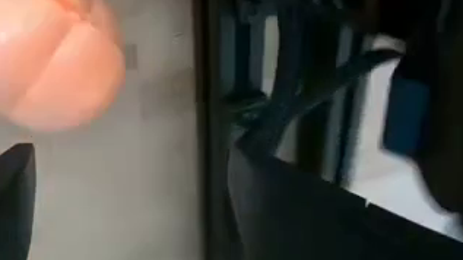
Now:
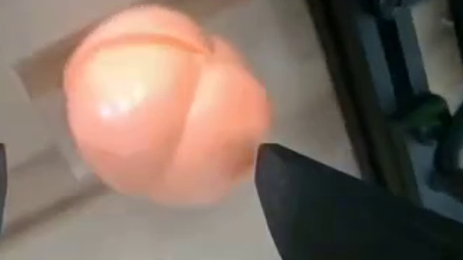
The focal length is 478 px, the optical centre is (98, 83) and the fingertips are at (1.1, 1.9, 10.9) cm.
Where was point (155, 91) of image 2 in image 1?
[29, 33]
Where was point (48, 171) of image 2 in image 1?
out of view
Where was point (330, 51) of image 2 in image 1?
[198, 35]
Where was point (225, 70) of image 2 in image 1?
[93, 31]
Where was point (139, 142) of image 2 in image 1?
[7, 70]
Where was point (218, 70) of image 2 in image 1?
[87, 29]
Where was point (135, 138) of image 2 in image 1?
[4, 66]
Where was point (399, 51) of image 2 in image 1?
[247, 50]
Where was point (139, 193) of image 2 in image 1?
out of view
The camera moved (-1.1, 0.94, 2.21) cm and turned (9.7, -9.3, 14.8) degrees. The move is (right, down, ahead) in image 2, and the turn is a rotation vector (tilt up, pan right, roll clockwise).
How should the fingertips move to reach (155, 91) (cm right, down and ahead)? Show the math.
Same point in image 1: (29, 33)
Lens distortion: small
Without the rotation = (29, 33) rotated by (-9.7, 9.3, -14.8) degrees = (106, 123)
Shift in x = 106 - 155 = -49 px
Pixels from centre = 106 - 98 = 8 px
Depth = (focal length * move right - pixels from centre * move ahead) / shift = (478 * (-1.1) - 8 * 2.21) / (-49) = (-525.8 - 17.68) / (-49) = -543.48 / (-49) = 11.1 cm
Right of the camera = (x - centre x) * depth / focal length = (155 - 98) * 11.1 / 478 = 1.3 cm
Down from the camera = (y - centre y) * depth / focal length = (91 - 83) * 11.1 / 478 = 0.2 cm
Offset = (right, down, depth) - fingertips = (1.3, 0.2, 11.1) - (1.1, 1.9, 10.9) = (0.2, -1.7, 0.2) cm
Between the fingers? maybe
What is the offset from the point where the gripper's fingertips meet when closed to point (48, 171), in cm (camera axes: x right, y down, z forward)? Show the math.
Same point in image 1: out of view, so can't triangulate
Estimated depth ≈ 15.2 cm
Right of the camera = (x - centre x) * depth / focal length = (48 - 98) * 15.2 / 478 = -1.6 cm
Down from the camera = (y - centre y) * depth / focal length = (171 - 83) * 15.2 / 478 = 2.8 cm
Offset = (right, down, depth) - fingertips = (-1.6, 2.8, 15.2) - (1.1, 1.9, 10.9) = (-2.7, 0.9, 4.3) cm
Between the fingers? no
